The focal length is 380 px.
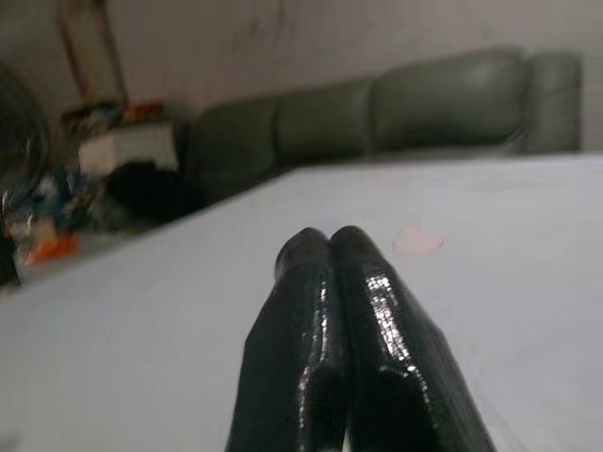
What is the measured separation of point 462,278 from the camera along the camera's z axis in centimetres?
28.6

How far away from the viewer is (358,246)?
8.2 centimetres

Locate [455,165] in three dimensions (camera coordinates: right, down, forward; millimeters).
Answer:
(276, -101, 682)

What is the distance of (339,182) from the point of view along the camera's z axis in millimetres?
703

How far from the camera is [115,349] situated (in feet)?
0.865

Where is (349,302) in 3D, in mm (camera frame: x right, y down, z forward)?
(8, 14, 67)

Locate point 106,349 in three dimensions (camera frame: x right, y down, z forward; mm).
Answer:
(-136, 90, 265)

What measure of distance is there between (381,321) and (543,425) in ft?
0.482

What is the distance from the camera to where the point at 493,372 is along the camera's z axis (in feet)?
0.628

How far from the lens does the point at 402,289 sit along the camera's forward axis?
6.9 centimetres

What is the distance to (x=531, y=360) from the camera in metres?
0.195

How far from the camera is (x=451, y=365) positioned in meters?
0.063

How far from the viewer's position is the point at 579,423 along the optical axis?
0.514 feet
